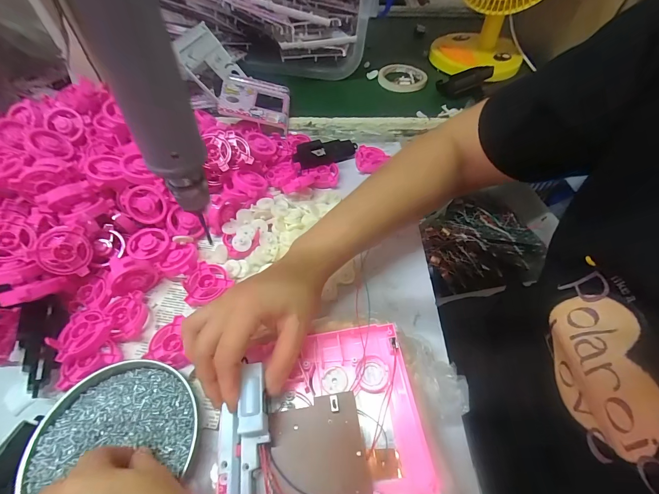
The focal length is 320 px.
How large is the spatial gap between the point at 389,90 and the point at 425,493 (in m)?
0.666

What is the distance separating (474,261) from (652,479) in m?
0.593

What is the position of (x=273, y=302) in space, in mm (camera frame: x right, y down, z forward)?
(-46, 45, 262)

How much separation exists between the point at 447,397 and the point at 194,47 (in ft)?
2.140

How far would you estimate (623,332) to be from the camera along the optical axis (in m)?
0.200

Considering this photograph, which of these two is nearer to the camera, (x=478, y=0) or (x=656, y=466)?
(x=656, y=466)

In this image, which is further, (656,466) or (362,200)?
(362,200)

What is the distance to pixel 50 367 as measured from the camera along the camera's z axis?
1.050ft

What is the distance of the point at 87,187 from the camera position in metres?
0.374

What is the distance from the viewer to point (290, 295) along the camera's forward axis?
0.888 feet

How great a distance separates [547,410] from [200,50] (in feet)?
2.427

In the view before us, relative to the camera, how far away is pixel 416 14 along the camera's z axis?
0.917 m

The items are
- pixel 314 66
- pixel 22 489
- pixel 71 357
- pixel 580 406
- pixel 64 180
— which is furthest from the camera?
pixel 314 66

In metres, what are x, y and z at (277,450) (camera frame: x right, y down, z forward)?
(-0.042, 0.162, 0.257)

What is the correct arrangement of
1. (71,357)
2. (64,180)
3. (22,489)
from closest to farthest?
(22,489)
(71,357)
(64,180)

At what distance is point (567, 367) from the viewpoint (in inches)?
9.10

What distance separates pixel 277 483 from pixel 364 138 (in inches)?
18.90

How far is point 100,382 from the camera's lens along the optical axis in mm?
307

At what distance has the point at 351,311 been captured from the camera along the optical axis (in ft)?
1.234

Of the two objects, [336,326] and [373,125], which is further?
[373,125]

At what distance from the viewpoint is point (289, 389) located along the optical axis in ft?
0.943

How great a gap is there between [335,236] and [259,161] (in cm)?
23.8

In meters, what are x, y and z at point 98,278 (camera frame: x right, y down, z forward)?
(-0.269, 0.037, 0.375)
